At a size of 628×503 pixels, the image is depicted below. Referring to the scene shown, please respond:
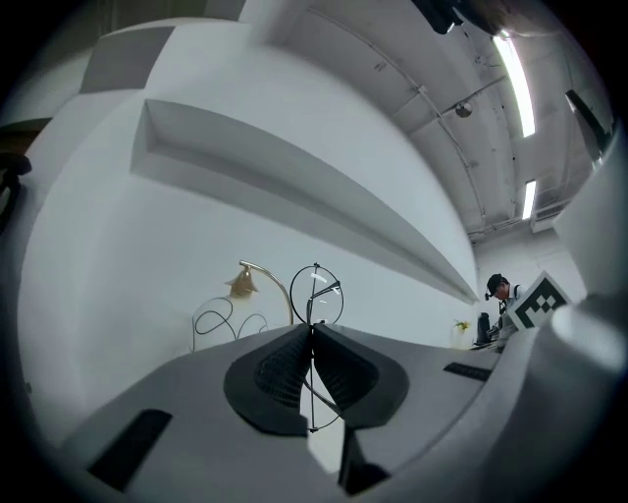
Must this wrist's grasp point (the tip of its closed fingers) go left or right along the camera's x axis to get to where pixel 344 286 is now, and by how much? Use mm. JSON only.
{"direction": "right", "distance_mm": 112}

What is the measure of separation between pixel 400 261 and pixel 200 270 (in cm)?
86.3

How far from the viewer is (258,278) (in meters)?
0.369

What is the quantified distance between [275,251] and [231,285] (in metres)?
0.188

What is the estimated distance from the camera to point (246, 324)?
19.1 cm

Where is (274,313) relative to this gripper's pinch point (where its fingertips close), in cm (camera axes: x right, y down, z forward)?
(-10.3, 10.8, 25.8)

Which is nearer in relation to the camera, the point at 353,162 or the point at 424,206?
the point at 353,162

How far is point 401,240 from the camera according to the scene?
0.689 metres

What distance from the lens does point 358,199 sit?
0.487m

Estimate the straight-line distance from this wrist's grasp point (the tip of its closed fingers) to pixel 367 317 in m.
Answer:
0.508

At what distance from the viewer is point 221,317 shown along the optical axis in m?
0.179

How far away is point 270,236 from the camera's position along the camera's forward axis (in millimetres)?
409

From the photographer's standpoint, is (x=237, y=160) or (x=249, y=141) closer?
(x=249, y=141)

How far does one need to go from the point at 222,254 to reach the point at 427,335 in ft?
4.059

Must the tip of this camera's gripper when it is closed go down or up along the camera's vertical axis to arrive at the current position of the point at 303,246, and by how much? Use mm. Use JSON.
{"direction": "up", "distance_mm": 73}

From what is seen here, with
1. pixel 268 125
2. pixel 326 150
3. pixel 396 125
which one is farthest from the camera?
pixel 396 125

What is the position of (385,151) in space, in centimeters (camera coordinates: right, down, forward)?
(39.8, -53.7, 65.1)

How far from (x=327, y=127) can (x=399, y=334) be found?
95.1cm

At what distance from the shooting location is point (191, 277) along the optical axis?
290 mm

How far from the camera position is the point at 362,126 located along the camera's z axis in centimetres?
61.3

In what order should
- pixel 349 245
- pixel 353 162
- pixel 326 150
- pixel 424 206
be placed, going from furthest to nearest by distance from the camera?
pixel 424 206
pixel 349 245
pixel 353 162
pixel 326 150

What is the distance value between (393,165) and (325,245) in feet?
1.969

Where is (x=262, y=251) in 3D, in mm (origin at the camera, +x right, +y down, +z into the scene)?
(-129, -4, 390)

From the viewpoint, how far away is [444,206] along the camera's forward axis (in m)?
1.274

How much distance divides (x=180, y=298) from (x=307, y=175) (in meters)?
0.472

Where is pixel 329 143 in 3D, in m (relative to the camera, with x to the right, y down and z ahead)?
(0.059, -0.343, 0.405)

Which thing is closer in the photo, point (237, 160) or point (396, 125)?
point (237, 160)
